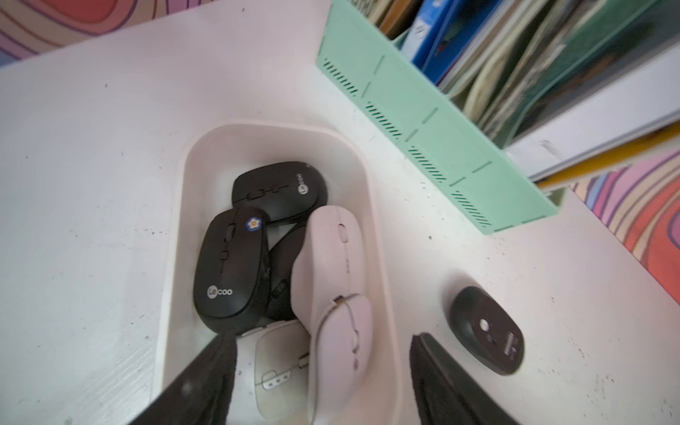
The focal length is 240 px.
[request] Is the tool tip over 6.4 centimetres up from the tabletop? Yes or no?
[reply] yes
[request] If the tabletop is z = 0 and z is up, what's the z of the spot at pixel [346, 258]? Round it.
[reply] 6 centimetres
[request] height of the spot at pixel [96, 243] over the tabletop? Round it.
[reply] 0 centimetres
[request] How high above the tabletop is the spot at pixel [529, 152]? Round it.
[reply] 10 centimetres
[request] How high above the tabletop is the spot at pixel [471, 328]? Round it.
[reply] 3 centimetres
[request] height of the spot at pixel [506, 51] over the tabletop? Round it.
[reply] 13 centimetres
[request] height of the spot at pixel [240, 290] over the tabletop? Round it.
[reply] 5 centimetres
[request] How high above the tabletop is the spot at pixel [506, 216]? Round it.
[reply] 4 centimetres
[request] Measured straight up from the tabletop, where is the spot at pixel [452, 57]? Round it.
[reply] 9 centimetres
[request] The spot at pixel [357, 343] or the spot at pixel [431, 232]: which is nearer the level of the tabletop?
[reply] the spot at pixel [431, 232]
